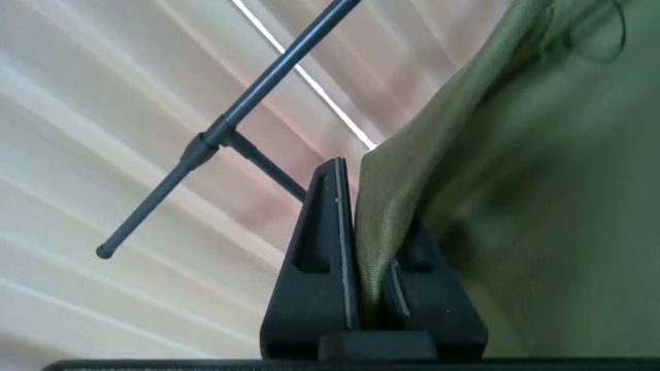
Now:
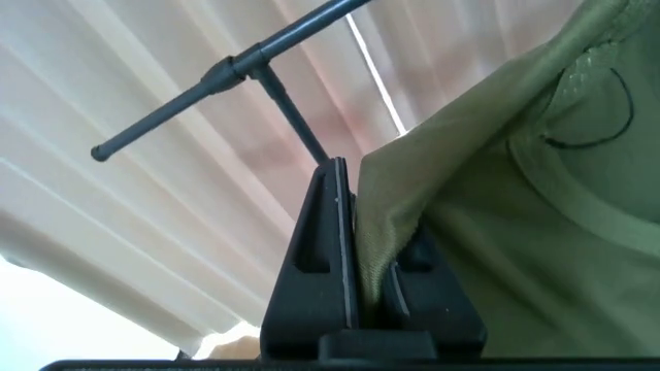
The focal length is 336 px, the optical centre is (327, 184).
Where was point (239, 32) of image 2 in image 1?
[207, 108]
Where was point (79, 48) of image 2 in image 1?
[68, 162]
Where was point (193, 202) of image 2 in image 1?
[203, 276]
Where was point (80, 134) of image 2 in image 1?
[83, 238]
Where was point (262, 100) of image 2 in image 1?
[242, 163]
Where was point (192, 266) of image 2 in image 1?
[218, 340]
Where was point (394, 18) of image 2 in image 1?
[340, 59]
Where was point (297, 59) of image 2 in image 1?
[265, 117]
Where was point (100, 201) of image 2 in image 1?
[114, 299]
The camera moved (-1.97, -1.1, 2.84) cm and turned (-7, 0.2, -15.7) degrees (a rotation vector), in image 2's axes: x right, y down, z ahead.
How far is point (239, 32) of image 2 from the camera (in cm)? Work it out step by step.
Match in image 1: (207, 108)
Lens distortion: small
With the camera's turn undone = (207, 108) rotated by (7, -0.2, 15.7) degrees = (232, 32)
Shift in x = 232 - 239 = -7 px, too small to triangulate
Depth ≈ 62.5 cm
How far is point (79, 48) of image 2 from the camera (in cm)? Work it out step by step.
Match in image 1: (68, 162)
Lens distortion: small
With the camera's turn undone = (68, 162) rotated by (7, -0.2, 15.7) degrees = (80, 48)
Shift in x = 80 - 79 = 1 px, too small to triangulate
Depth ≈ 65.7 cm
